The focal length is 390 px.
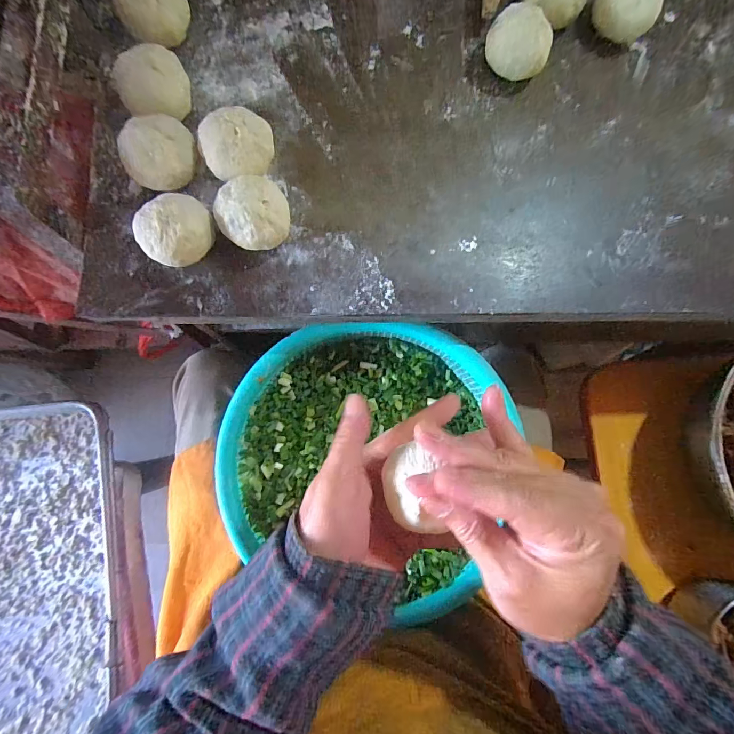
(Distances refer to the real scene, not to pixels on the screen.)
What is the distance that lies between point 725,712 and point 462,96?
0.47 m

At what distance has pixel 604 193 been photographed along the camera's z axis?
1.170ft

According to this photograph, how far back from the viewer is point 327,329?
389 millimetres

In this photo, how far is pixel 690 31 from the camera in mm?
387

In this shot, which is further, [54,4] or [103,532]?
[103,532]

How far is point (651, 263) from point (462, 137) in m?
0.20

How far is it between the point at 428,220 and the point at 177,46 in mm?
276

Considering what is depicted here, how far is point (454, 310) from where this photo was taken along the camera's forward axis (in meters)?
0.33

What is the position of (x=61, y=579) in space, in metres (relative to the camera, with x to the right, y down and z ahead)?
(-0.429, 0.298, 0.542)

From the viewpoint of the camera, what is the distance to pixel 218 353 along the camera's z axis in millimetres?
490

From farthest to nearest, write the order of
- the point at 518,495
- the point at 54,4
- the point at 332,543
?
the point at 54,4 > the point at 332,543 > the point at 518,495

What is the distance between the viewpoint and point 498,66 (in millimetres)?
351

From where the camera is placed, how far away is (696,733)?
0.647 feet

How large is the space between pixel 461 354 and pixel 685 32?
39.4 cm

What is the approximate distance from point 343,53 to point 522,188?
209 millimetres

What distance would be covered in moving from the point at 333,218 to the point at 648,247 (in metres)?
0.28

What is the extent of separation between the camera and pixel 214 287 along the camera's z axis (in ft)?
1.06

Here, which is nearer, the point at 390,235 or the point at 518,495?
the point at 518,495

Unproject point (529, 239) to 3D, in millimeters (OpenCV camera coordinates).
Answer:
(145, -113, 343)

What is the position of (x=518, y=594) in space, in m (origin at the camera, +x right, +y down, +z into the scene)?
(0.073, 0.110, 0.188)

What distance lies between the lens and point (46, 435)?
56.4 centimetres

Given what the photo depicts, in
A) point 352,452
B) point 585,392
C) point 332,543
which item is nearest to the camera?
point 332,543

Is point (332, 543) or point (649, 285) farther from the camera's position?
point (649, 285)
